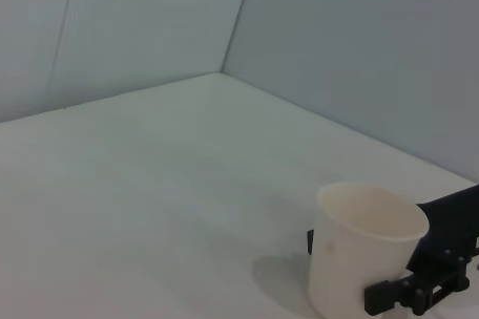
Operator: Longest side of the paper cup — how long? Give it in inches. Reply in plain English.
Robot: It measures roughly 3.8 in.
